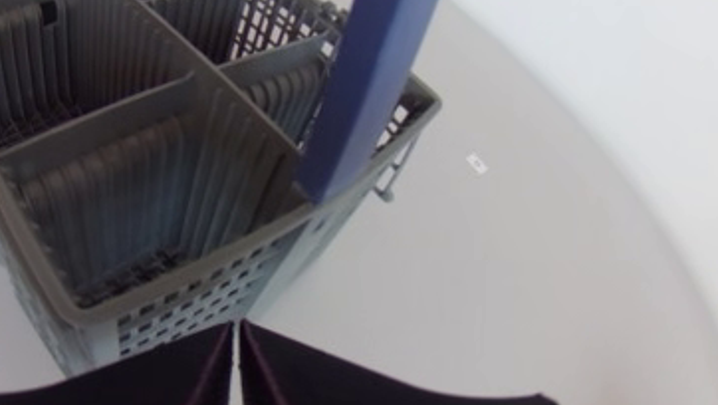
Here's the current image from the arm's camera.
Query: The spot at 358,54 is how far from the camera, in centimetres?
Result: Estimated at 8.6 centimetres.
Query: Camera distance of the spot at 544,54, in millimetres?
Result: Its depth is about 553 millimetres.
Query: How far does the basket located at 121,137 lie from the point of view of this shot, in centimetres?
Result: I'd say 13.2 centimetres.
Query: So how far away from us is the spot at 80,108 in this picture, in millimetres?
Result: It's about 203 millimetres away.
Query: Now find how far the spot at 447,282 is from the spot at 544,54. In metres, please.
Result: Close to 0.416 metres.
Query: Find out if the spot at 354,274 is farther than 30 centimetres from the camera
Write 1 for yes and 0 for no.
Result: 0
